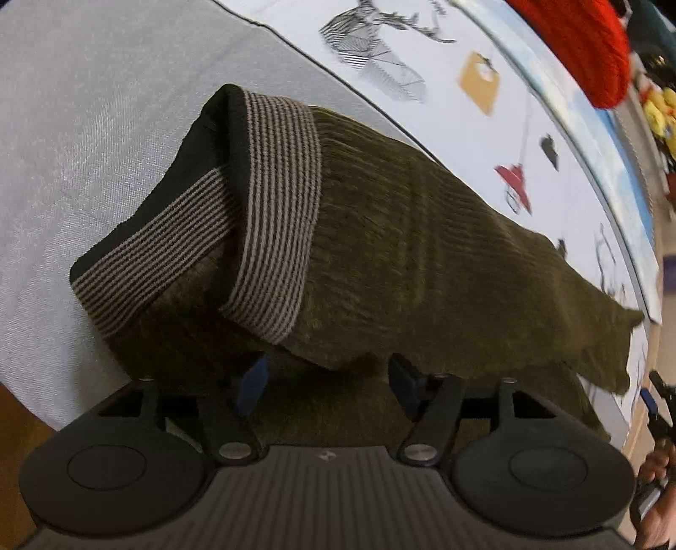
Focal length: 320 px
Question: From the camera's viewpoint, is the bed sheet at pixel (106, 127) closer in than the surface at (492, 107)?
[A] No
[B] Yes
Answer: B

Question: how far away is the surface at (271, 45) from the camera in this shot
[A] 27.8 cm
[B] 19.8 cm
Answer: B

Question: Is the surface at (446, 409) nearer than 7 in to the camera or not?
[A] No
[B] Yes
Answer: B

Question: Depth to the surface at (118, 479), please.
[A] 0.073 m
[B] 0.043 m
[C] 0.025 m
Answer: B

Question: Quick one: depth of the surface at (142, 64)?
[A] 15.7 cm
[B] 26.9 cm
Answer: A

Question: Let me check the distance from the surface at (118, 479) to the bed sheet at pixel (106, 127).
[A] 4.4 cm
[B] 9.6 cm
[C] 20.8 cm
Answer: C

